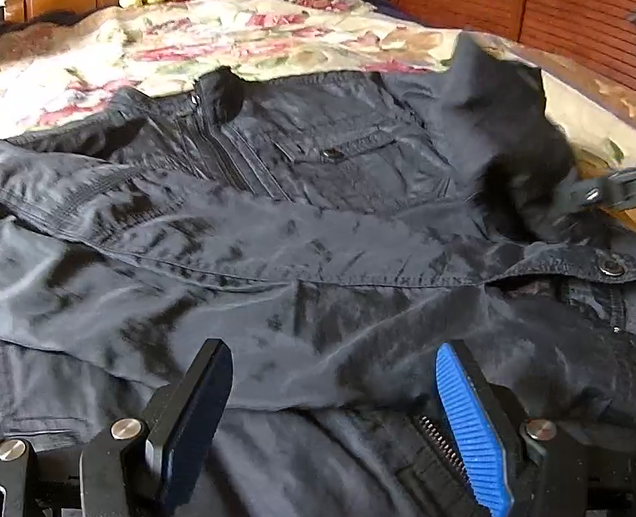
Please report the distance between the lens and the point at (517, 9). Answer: 90.2 centimetres
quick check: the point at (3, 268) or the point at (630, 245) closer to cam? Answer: the point at (3, 268)
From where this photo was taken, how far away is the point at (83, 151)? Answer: 34.3 centimetres
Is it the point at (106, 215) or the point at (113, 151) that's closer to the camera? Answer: the point at (106, 215)
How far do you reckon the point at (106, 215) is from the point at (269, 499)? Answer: 20.7 centimetres
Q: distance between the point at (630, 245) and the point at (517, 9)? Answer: 98.4 centimetres
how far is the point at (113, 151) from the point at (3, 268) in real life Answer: 19.2 centimetres
